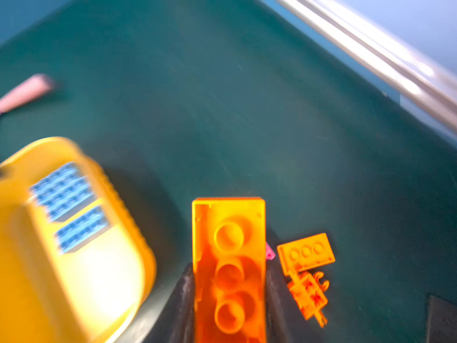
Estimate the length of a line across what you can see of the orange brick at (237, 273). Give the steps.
Real span ≈ 2.9 cm
Opposite edges: (194, 274), (265, 273)
Span in pixels = √((265 - 194)² + (274 - 273)²) = 71 px
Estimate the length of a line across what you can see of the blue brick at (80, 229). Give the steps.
Real span ≈ 3.5 cm
Opposite edges: (74, 219), (88, 241)
Span in pixels = √((88 - 74)² + (241 - 219)²) = 26 px
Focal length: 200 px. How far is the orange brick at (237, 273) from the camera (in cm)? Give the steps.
Depth = focal length × real span / span in pixels = 200 × 2.9 / 71 = 8.2 cm
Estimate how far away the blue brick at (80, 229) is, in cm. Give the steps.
Depth = focal length × real span / span in pixels = 200 × 3.5 / 26 = 26.9 cm
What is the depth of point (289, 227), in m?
0.270
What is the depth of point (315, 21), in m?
0.307
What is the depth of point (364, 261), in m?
0.252
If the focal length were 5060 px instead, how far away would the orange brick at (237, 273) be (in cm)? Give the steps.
Depth = focal length × real span / span in pixels = 5060 × 2.9 / 71 = 206.7 cm
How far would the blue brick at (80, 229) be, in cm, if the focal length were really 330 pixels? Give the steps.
Depth = focal length × real span / span in pixels = 330 × 3.5 / 26 = 44.4 cm
